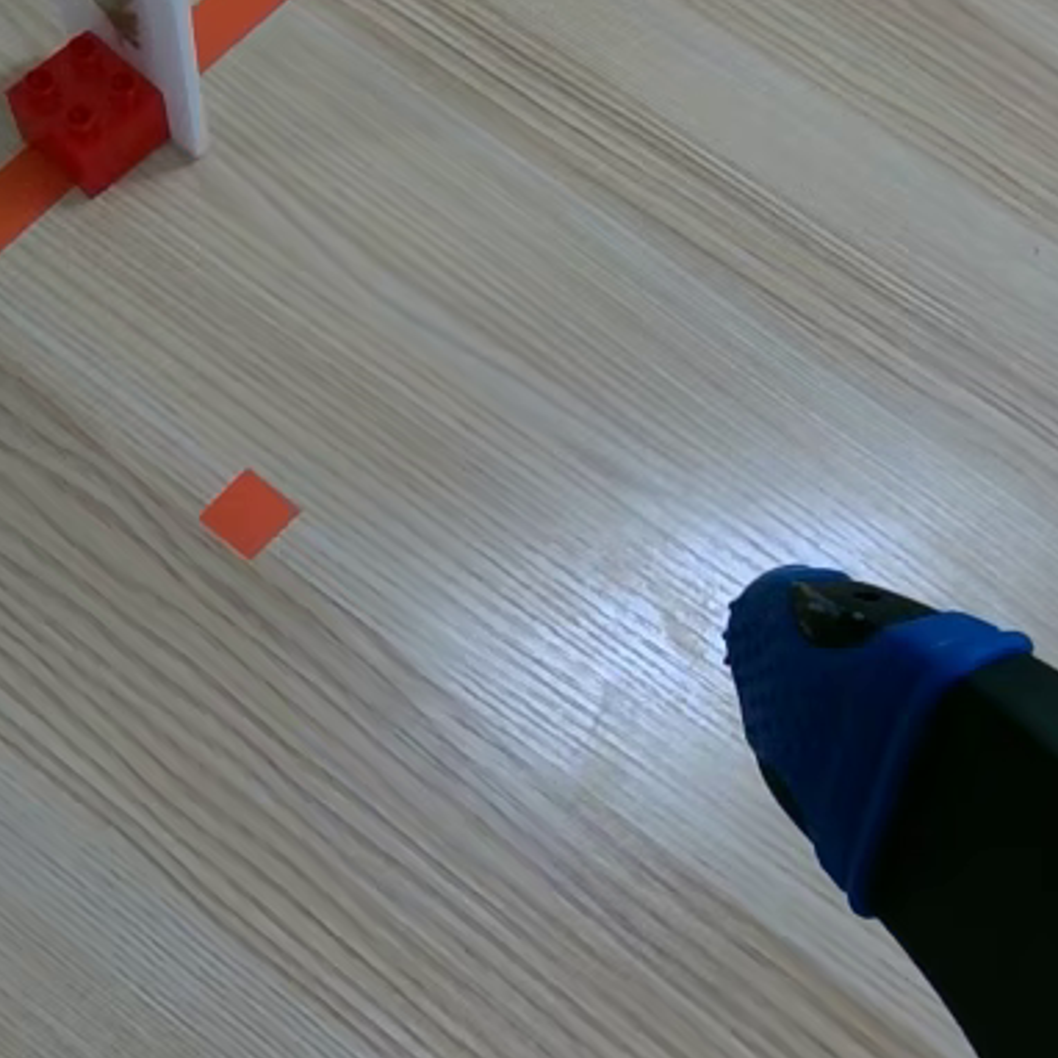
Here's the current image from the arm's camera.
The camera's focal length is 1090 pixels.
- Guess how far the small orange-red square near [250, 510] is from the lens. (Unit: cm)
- 30.0cm
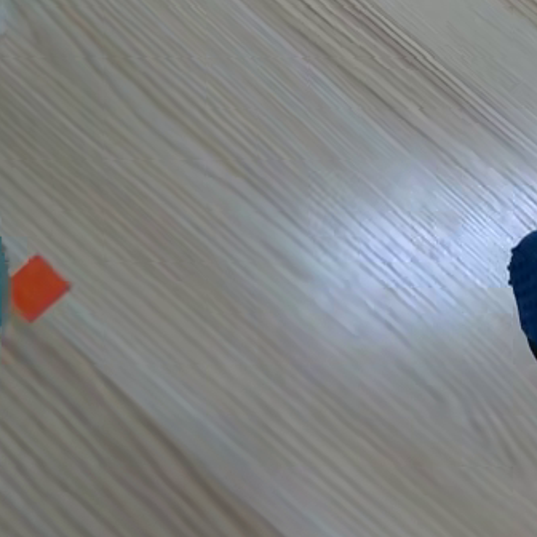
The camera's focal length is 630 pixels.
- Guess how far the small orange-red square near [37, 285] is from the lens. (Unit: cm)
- 25.0cm
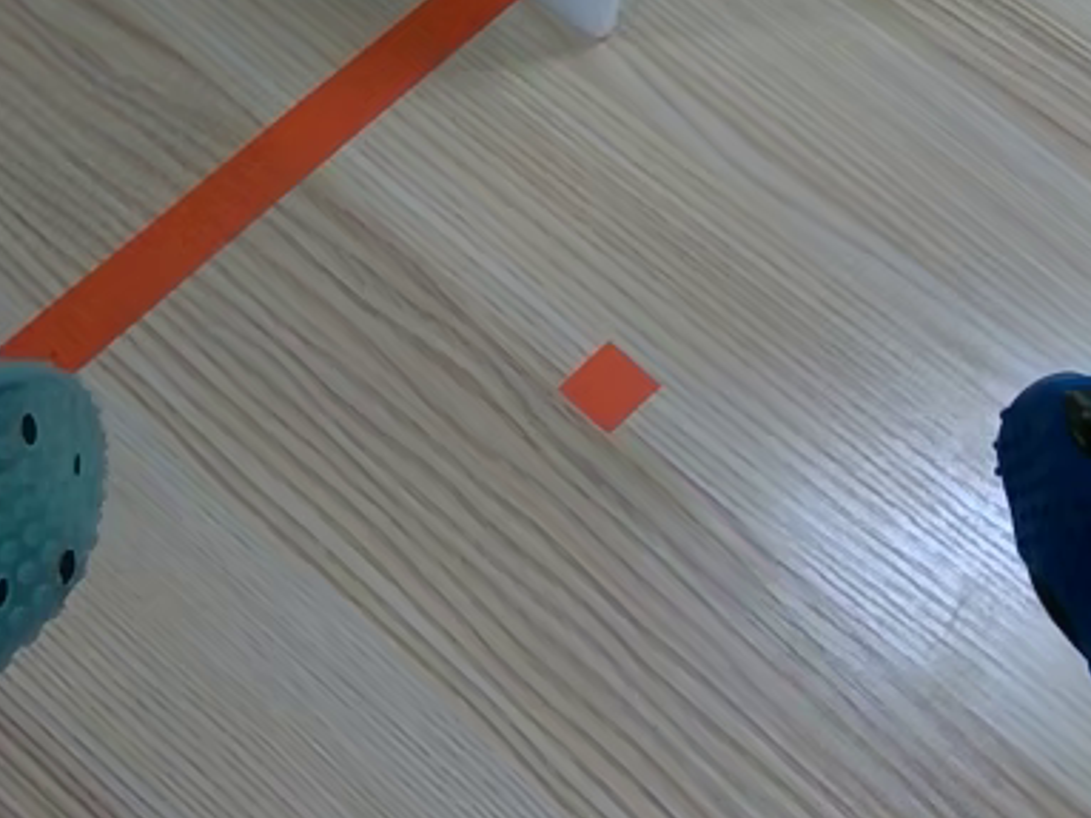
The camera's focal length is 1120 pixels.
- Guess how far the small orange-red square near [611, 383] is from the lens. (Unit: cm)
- 30.7cm
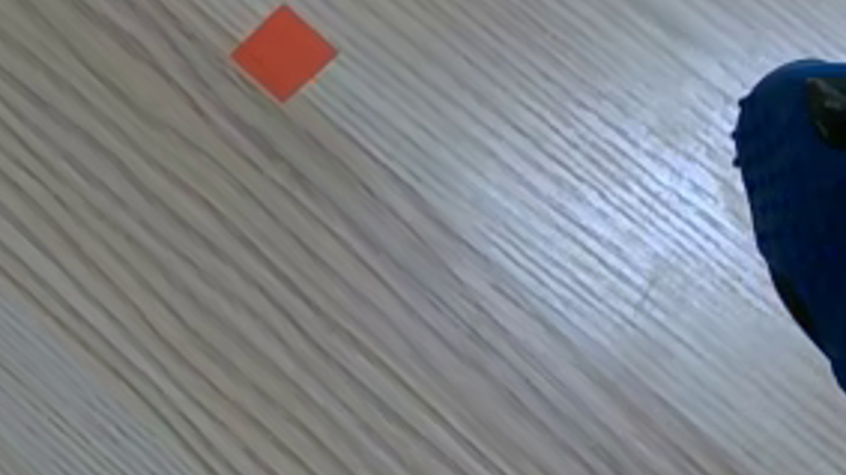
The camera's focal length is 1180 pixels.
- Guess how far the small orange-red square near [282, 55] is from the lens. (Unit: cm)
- 30.3cm
